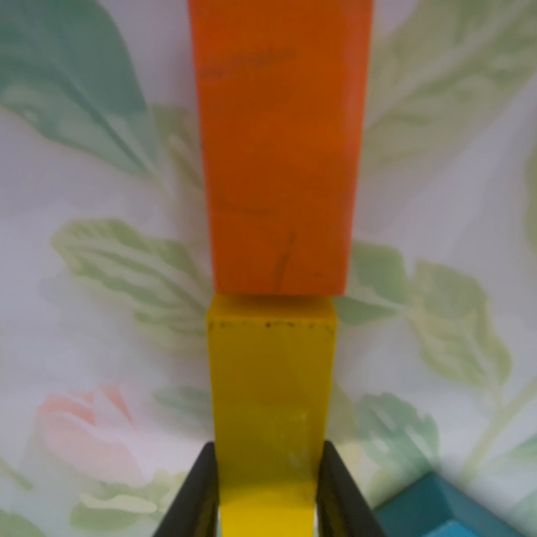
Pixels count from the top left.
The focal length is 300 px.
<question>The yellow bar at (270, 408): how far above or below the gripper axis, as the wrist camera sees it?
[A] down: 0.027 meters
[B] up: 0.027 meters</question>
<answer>[B]</answer>
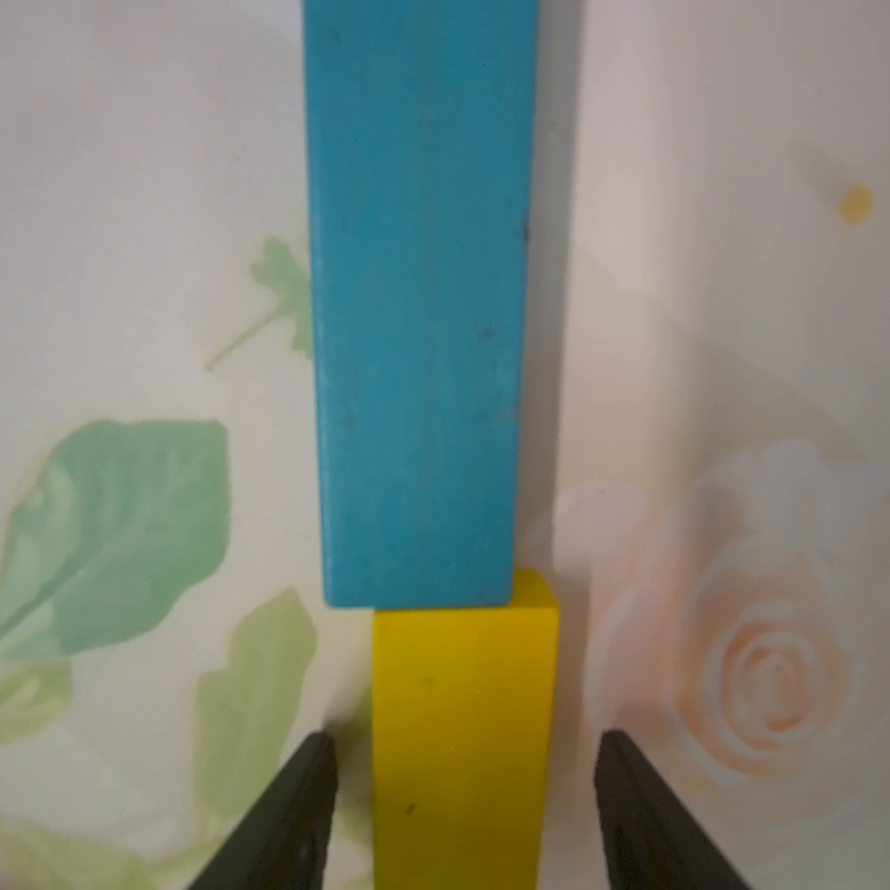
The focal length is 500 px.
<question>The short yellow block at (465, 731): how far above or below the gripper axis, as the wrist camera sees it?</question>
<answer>Up: 0.013 meters.</answer>
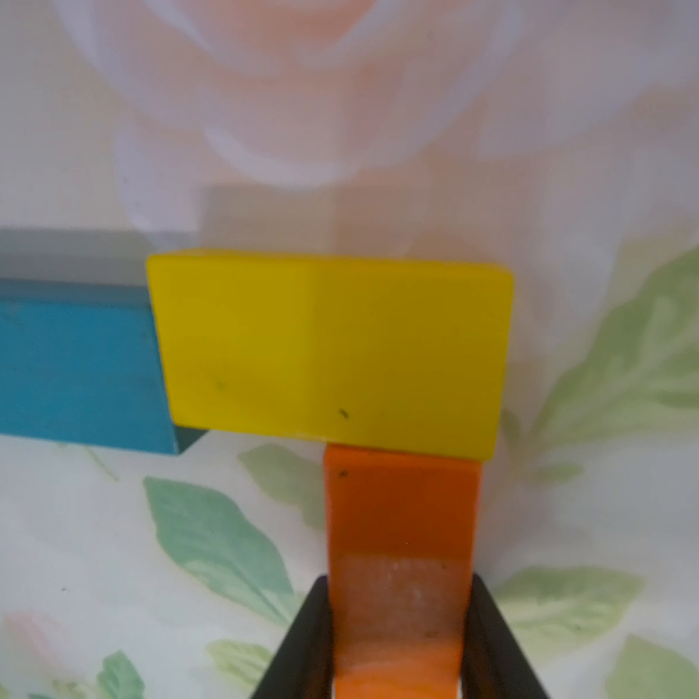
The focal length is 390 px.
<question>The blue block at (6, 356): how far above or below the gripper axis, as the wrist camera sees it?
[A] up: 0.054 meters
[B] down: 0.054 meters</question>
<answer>[A]</answer>
